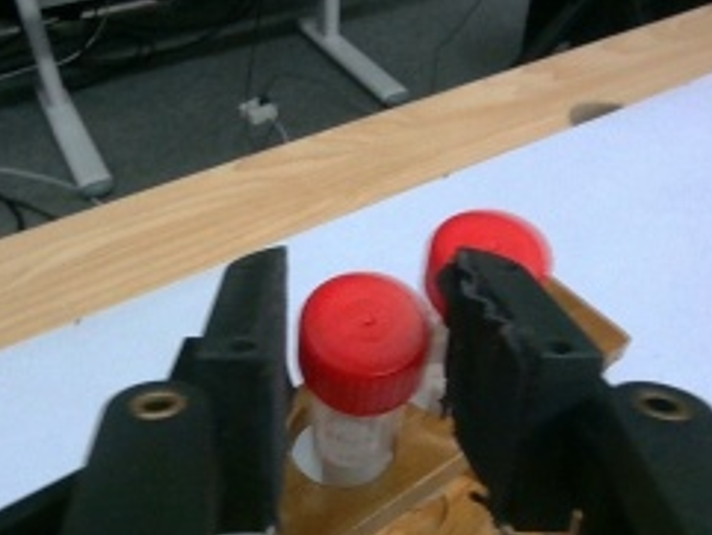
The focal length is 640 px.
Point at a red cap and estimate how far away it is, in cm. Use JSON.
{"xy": [364, 341], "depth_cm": 8.4}
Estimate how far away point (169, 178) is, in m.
1.362
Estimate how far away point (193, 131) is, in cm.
148.9
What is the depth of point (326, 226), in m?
0.317
